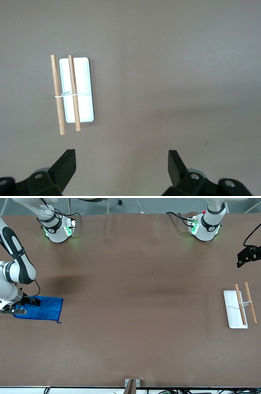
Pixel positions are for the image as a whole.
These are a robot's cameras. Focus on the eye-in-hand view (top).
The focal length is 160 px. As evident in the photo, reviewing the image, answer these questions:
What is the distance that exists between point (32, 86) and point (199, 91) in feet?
2.081

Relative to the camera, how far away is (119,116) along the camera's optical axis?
613 mm

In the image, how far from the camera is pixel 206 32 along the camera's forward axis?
1.904 feet

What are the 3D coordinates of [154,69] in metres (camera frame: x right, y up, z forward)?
(0.083, 0.113, 0.593)

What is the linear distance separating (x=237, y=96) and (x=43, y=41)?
76.3 cm

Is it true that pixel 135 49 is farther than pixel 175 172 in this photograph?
Yes

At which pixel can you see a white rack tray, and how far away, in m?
[84,90], 0.587 m

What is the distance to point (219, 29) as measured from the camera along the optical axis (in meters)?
0.581

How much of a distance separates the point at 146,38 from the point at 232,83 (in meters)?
0.375

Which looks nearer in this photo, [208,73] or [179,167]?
[179,167]

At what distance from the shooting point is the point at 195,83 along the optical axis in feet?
1.982

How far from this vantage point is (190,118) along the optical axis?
62.2 cm

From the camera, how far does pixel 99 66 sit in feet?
1.923

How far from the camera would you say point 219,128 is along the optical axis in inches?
24.82

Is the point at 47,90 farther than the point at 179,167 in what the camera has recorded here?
Yes

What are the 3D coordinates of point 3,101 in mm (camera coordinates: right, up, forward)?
(-485, -6, 594)

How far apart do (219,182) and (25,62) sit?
681mm

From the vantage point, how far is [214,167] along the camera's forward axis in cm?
65.2
